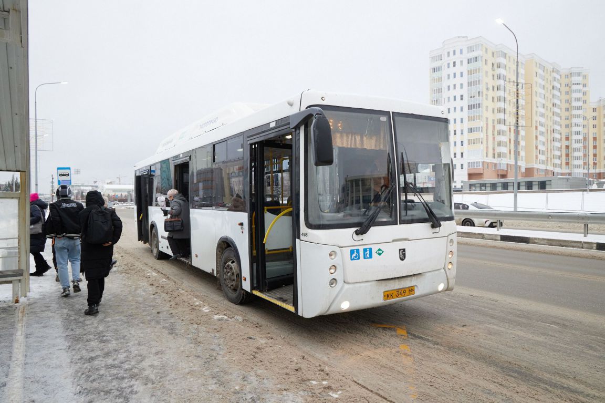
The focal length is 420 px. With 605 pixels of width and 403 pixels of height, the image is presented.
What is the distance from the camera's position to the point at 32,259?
11.0 meters

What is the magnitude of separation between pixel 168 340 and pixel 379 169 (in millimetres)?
3251

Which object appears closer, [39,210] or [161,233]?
[39,210]

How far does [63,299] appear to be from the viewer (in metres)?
7.03

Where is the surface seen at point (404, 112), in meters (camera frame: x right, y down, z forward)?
(1.30, -1.13, 5.30)

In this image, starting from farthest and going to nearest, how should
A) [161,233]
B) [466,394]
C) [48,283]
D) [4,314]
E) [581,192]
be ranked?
[581,192] > [161,233] > [48,283] > [4,314] > [466,394]

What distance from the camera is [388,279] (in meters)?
4.93

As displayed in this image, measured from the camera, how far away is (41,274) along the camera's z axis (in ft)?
29.8

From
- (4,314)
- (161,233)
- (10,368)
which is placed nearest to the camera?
(10,368)

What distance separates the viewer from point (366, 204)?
4844 mm

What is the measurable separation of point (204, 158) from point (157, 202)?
12.1 feet

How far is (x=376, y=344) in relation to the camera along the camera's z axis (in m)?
4.80

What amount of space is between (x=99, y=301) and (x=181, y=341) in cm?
209

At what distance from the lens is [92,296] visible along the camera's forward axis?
6.16 meters

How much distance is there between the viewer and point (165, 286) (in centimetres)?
798

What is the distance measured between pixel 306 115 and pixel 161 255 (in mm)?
7933

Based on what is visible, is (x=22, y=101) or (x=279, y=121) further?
(x=22, y=101)

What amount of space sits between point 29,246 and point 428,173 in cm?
632

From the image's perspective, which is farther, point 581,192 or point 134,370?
point 581,192

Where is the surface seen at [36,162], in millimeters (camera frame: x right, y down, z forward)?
(-19107, -2792, 30000)

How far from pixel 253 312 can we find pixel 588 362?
13.4ft

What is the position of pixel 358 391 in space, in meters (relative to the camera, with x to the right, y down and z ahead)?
(0.50, 1.67, 3.67)

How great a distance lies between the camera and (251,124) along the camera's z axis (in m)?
6.09
